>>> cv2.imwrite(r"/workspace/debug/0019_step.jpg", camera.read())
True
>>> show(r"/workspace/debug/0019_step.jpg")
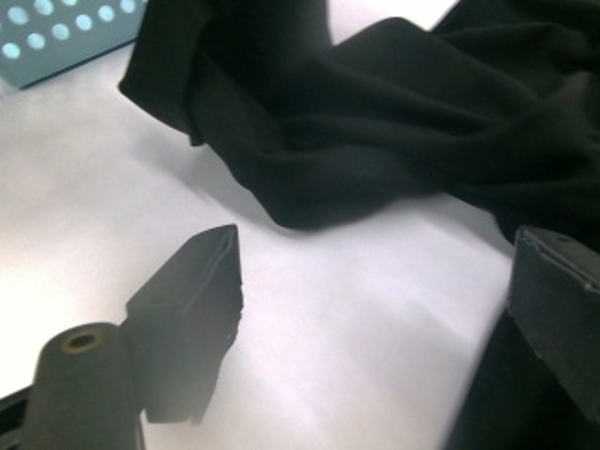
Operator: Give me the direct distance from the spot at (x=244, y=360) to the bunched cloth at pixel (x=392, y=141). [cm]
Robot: 10.0
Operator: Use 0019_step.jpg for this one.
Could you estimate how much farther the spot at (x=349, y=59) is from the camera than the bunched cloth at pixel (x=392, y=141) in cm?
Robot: 4.9
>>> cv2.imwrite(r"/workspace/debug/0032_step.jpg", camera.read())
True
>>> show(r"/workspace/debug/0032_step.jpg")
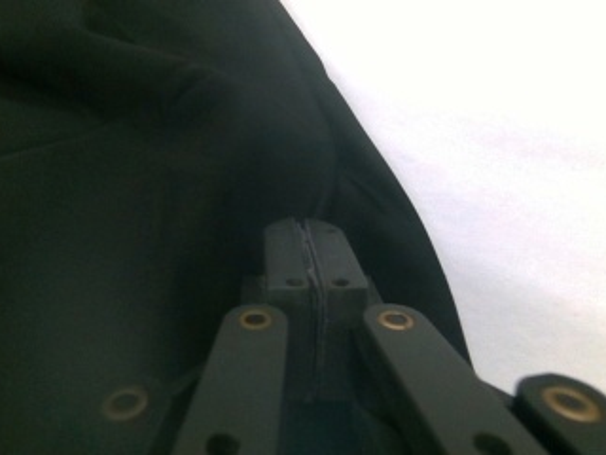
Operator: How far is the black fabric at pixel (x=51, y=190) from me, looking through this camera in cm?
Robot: 13.5
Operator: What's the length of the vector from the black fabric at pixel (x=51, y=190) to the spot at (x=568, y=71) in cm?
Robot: 18.7
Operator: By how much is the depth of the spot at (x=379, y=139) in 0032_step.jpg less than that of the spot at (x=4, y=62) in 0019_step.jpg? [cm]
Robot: 13.6
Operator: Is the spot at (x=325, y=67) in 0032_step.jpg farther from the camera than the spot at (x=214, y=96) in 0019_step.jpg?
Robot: No
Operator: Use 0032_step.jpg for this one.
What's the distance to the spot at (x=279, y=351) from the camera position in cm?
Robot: 6.3
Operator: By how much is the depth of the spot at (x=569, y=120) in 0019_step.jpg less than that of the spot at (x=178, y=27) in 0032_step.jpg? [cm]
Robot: 3.7
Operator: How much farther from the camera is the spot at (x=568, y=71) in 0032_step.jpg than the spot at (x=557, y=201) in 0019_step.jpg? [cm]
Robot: 3.6
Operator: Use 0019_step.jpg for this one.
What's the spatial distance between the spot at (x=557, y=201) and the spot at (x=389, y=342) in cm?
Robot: 7.0
